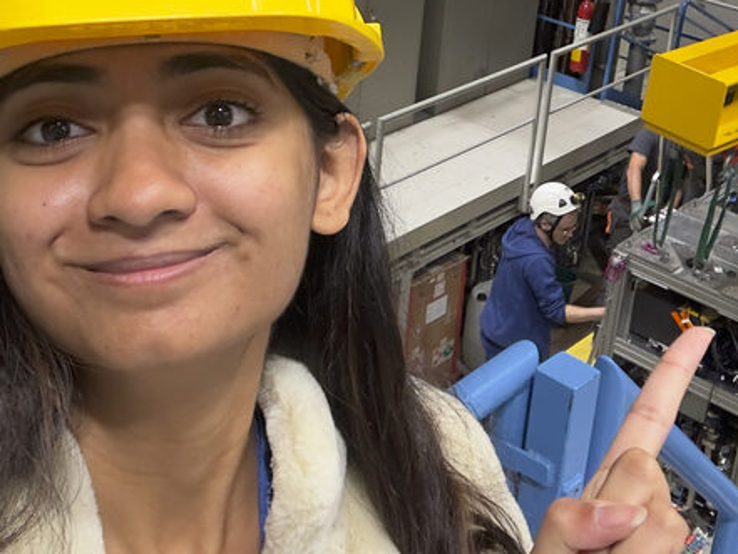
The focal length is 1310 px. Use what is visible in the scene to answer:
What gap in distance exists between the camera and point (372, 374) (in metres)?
1.65

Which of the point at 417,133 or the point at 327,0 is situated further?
the point at 417,133

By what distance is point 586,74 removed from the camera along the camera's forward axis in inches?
325

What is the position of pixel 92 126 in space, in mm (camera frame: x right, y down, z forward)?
(-259, -142, 1248)

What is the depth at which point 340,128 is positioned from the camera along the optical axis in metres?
1.42

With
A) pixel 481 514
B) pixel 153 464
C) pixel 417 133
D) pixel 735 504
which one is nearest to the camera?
pixel 153 464

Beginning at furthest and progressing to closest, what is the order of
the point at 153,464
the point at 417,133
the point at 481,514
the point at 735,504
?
the point at 417,133
the point at 735,504
the point at 481,514
the point at 153,464

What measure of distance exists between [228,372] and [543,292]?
4371mm

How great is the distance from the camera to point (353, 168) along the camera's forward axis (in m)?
1.46

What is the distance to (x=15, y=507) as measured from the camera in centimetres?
127

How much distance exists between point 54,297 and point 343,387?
1.60 feet

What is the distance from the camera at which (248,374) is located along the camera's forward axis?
4.82ft

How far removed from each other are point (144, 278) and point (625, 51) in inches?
306

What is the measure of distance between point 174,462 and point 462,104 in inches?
263

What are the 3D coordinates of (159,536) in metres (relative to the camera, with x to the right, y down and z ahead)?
(-0.23, 0.29, 1.49)

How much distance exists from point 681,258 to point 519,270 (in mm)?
1204

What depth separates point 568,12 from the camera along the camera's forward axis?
861cm

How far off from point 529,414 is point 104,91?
1410 mm

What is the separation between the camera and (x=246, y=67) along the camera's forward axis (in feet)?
4.19

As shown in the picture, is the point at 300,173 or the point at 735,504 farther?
the point at 735,504

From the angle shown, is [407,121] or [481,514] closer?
[481,514]

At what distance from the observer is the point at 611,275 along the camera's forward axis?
15.4 ft

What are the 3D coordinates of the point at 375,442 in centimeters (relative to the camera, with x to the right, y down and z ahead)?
(1, 20, 162)
